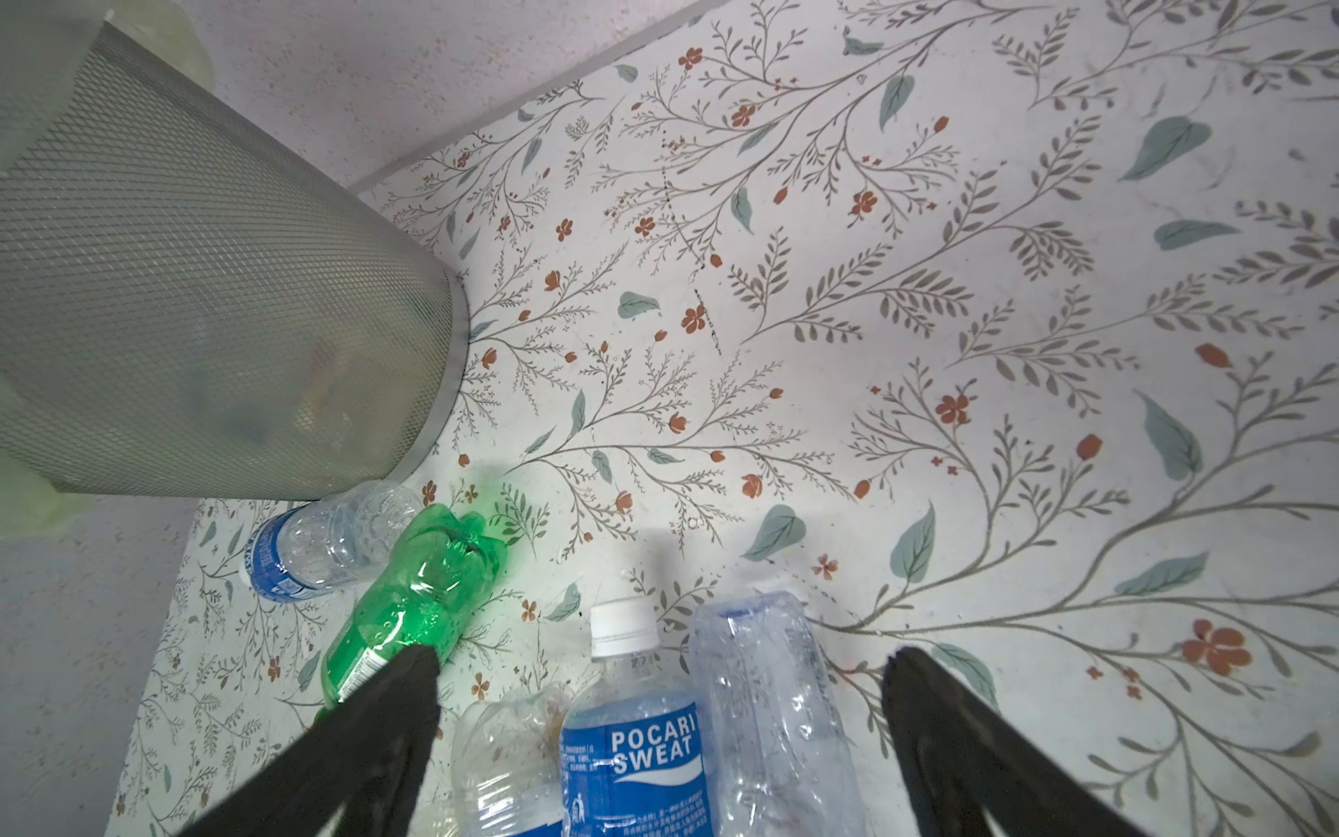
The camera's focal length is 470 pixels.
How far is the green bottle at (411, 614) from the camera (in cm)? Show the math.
Real span ≈ 6.0 cm
Edges: (369, 588), (455, 643)
Apparent span = √((455 - 369)² + (643 - 588)²) = 102 px
Distance from the camera = focal length × real span / apparent span = 470 × 6.0 / 102 = 27.6 cm
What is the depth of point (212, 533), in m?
0.504
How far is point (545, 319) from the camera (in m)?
0.346
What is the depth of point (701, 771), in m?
0.189
